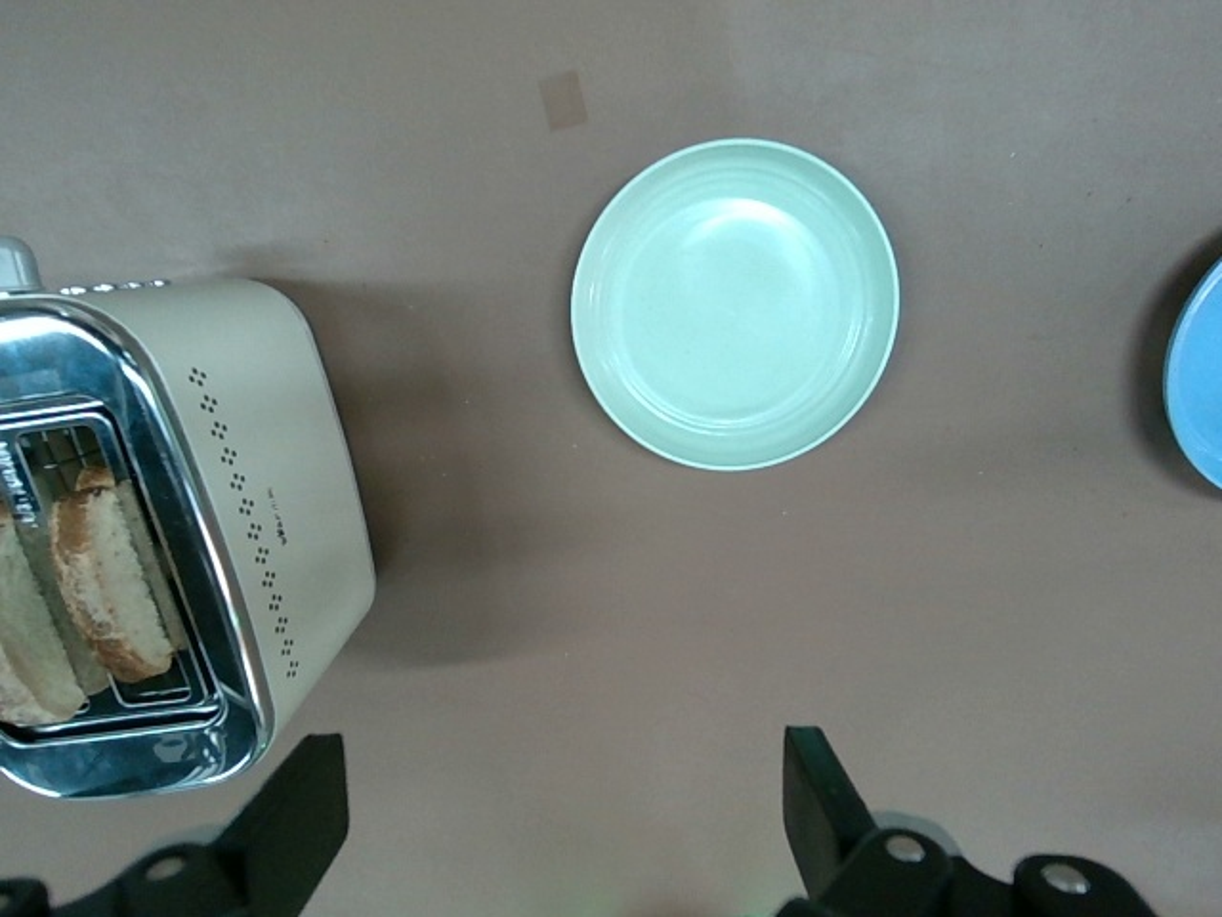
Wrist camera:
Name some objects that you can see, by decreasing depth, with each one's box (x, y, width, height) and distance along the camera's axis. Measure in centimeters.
- mint green plate: [571, 139, 328, 331], 46.6 cm
- white toaster: [0, 239, 374, 558], 35.3 cm
- bread slice: [0, 504, 86, 220], 32.9 cm
- bread slice: [74, 466, 115, 184], 32.7 cm
- bread slice: [52, 485, 122, 197], 30.9 cm

